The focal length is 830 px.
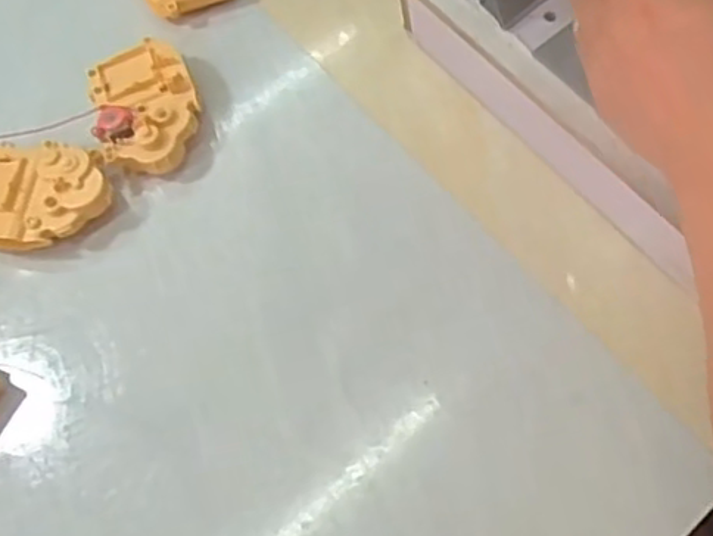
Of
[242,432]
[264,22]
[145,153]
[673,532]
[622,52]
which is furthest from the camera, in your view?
[264,22]

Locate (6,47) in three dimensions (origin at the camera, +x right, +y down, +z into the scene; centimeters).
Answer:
(-26.2, -16.7, 64.7)

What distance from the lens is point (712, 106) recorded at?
1.137ft

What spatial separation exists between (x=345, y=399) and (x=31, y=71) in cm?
34.2

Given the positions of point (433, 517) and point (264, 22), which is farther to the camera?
point (264, 22)

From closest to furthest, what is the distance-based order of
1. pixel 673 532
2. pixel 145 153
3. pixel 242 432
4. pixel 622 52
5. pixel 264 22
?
pixel 622 52 < pixel 673 532 < pixel 242 432 < pixel 145 153 < pixel 264 22

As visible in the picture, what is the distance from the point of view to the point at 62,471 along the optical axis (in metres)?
0.541

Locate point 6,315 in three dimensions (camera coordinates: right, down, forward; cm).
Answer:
(-23.0, 3.0, 58.4)

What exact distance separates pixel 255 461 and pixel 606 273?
0.250 m

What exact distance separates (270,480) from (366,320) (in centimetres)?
11.3

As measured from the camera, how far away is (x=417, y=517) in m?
0.501

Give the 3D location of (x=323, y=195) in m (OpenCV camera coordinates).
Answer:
(-0.022, -0.051, 0.580)

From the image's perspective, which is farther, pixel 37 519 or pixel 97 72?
pixel 97 72

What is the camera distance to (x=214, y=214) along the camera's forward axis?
1.913ft

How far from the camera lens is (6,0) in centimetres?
67.0

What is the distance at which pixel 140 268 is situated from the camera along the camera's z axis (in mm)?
582

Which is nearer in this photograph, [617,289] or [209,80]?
[617,289]

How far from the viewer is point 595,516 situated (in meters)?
0.488

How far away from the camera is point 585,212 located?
552 mm

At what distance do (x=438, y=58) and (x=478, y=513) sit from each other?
0.323 m

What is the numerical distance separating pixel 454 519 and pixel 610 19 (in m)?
0.297

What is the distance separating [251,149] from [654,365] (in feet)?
1.031

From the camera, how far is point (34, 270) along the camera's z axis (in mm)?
588
